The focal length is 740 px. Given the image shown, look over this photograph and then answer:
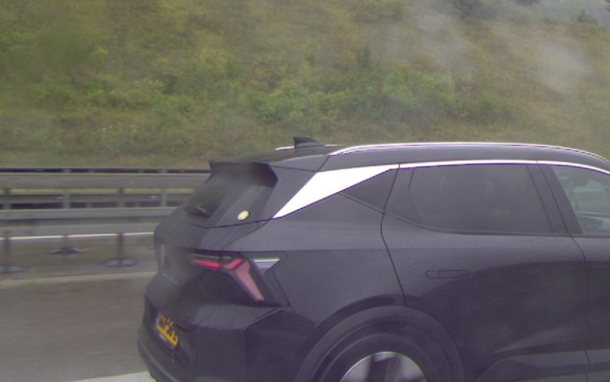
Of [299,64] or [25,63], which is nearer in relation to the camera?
[25,63]

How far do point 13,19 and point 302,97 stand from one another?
16.2 m

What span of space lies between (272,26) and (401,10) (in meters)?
15.1

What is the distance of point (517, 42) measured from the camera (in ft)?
202

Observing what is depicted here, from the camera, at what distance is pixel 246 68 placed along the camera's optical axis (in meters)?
43.0

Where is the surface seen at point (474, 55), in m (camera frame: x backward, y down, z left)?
(-55.38, -10.07, -13.05)

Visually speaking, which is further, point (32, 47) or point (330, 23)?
point (330, 23)

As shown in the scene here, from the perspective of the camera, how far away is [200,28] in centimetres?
4671

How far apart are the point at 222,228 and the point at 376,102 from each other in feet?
122

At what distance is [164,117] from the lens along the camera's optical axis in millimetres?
34676

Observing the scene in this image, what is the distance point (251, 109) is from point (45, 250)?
1370 inches

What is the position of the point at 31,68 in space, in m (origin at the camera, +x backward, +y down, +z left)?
(-36.84, -5.58, 12.65)

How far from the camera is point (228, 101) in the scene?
38.1 metres

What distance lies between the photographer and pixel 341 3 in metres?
59.5

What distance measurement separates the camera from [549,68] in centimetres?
5610

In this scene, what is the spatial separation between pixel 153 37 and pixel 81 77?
869cm

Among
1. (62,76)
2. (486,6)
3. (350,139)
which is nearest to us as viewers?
(62,76)

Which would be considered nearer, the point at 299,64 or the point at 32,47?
the point at 32,47

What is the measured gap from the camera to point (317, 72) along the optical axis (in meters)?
41.8

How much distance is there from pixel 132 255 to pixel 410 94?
38.7 m

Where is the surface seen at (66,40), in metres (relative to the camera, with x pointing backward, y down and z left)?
(-37.07, -6.99, 11.18)

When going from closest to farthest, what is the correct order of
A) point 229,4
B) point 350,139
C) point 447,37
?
point 350,139 < point 229,4 < point 447,37

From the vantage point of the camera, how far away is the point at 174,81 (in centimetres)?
3932
